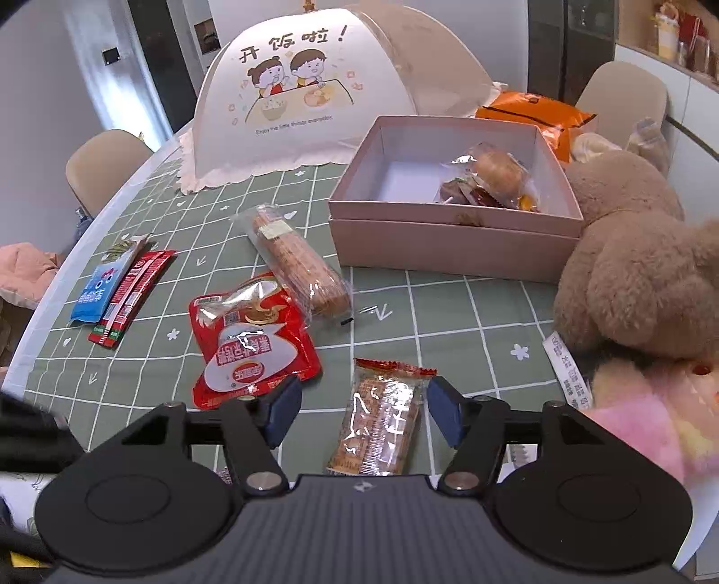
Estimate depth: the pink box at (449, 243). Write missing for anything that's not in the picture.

~24.7 cm

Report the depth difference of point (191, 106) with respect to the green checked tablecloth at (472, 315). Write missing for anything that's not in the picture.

~274.8 cm

